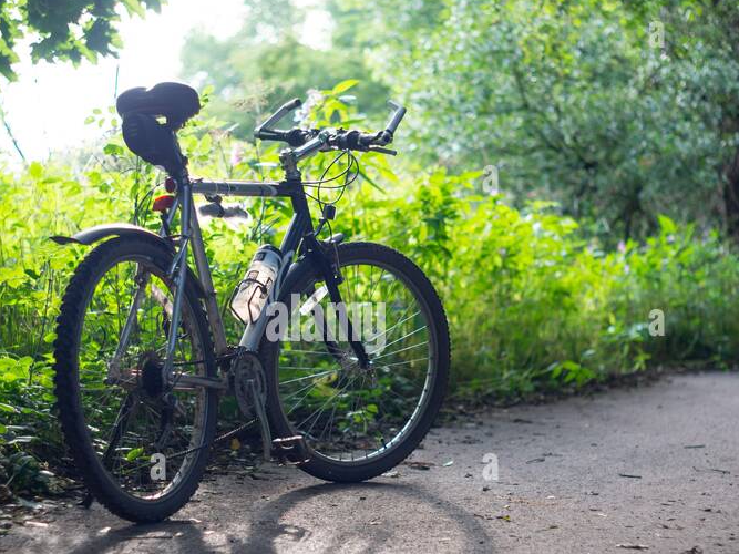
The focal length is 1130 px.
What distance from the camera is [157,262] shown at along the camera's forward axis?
4.72 metres

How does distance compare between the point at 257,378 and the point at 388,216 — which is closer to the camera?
the point at 257,378

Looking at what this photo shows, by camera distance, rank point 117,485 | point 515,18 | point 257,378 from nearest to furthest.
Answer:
point 117,485, point 257,378, point 515,18

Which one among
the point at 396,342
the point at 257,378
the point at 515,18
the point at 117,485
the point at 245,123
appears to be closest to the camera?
the point at 117,485

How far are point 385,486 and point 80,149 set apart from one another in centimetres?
343

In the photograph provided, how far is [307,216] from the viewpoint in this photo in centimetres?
542

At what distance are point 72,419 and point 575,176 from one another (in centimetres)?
1515

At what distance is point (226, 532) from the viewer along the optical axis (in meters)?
4.44

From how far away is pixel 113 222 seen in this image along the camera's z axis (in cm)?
672

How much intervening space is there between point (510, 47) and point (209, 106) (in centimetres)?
1114

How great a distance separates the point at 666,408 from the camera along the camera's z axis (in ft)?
28.2

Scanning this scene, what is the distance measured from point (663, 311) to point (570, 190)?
6772 millimetres

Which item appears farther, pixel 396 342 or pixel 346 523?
pixel 396 342

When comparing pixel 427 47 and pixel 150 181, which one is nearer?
pixel 150 181

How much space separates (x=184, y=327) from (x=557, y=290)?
16.9ft

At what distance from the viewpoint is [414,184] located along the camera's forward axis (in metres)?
8.70

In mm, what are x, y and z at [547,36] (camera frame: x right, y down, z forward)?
(2685, -3618, 17656)

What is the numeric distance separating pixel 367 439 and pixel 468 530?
5.83 feet

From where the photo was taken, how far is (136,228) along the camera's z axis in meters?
4.56

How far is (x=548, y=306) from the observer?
374 inches

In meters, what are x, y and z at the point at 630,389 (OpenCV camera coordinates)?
(2.21, 0.96, 9.65)

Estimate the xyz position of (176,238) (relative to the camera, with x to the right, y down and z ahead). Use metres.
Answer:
(-0.83, -0.16, 4.87)

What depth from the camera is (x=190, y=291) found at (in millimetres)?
4916
